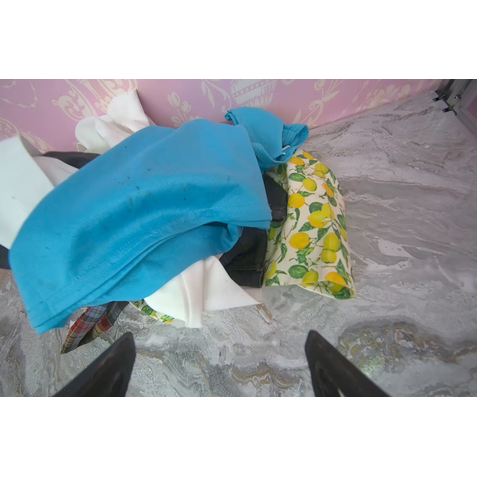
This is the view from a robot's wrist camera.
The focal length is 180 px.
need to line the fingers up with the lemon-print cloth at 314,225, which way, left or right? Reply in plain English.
Right, as far as I can tell.

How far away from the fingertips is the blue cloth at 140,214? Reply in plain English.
Close to 115mm.

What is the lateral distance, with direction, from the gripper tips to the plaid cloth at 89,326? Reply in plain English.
225mm left, approximately.

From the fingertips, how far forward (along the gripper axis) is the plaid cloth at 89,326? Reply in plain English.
Looks like 163mm.

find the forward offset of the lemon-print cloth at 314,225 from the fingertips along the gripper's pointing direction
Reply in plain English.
151mm or so.

